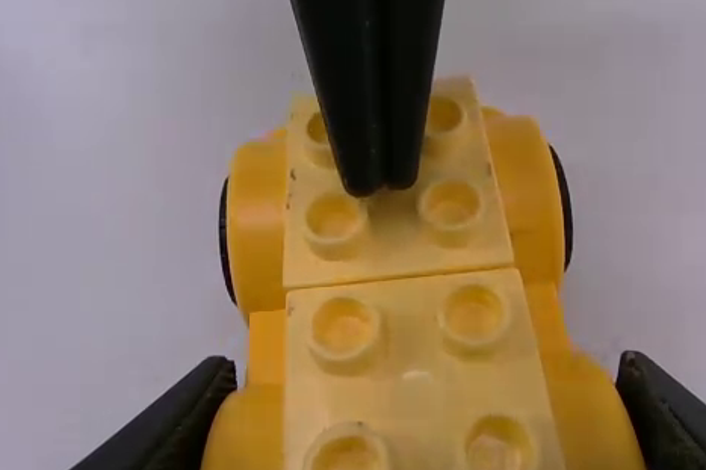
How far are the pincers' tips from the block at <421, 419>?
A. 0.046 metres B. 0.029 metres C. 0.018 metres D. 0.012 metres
B
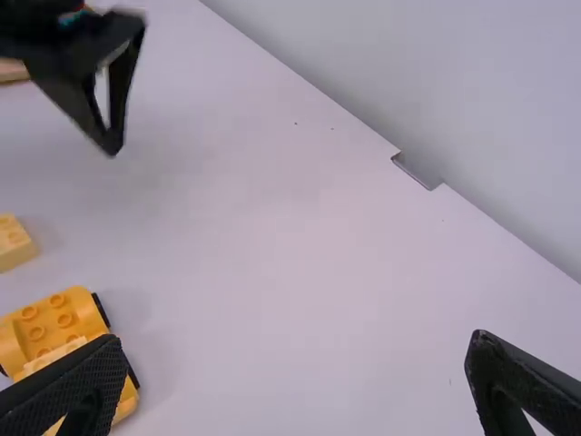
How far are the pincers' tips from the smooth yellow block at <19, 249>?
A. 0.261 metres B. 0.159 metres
A
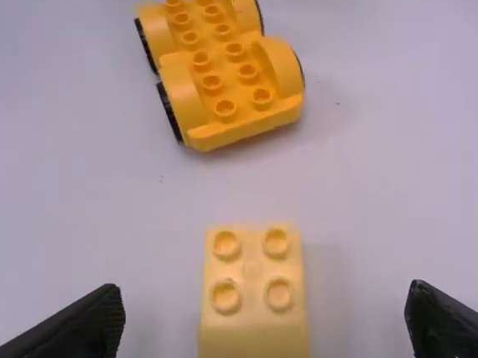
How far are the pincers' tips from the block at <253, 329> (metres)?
0.008 metres
